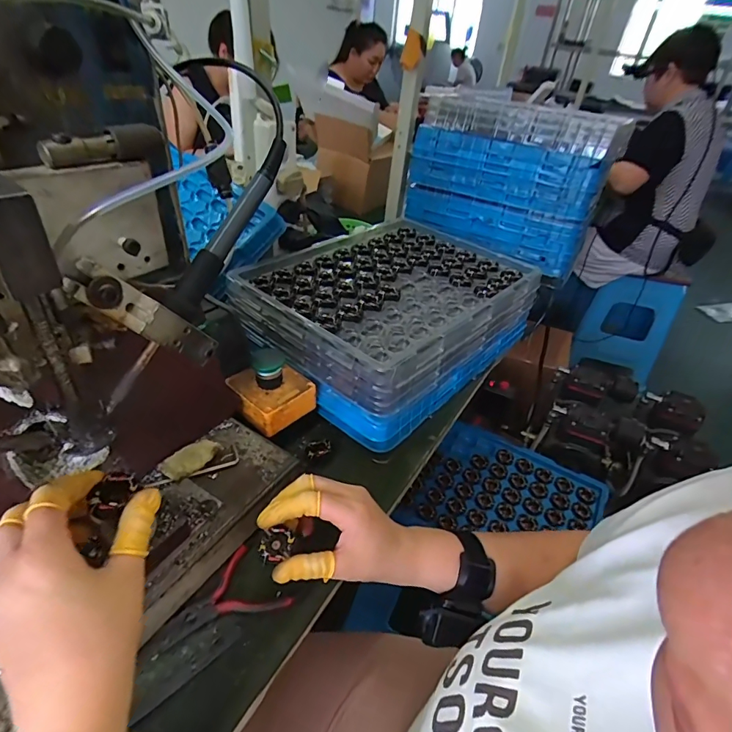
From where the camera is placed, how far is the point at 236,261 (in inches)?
22.33

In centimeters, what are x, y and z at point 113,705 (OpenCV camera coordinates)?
(-12.1, 16.3, 20.6)

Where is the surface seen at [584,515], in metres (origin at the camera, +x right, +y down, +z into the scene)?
(0.379, 0.259, 0.741)

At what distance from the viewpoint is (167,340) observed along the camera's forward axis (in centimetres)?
25.3

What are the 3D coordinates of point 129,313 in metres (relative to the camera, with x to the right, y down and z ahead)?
(-0.133, -0.030, 0.241)

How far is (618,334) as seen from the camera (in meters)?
1.748

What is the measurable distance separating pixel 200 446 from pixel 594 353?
5.923 ft

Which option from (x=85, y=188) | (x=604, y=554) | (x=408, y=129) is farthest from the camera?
(x=408, y=129)

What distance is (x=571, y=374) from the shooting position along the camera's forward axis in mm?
997

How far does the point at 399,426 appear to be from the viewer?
1.546ft

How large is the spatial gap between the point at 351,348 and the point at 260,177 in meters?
0.195

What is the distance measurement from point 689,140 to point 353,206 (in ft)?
3.808

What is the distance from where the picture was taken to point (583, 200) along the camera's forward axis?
779mm

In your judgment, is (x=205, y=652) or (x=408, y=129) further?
(x=408, y=129)

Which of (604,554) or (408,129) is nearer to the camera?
(604,554)

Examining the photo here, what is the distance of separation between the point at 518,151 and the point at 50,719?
0.932 metres

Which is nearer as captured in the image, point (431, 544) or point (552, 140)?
point (431, 544)

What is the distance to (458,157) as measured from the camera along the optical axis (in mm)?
859

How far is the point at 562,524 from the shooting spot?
0.723m

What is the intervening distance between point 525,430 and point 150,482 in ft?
3.008

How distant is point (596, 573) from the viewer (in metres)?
0.275

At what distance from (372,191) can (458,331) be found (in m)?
0.748

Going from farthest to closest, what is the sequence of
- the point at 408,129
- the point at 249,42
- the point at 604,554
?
the point at 408,129, the point at 249,42, the point at 604,554
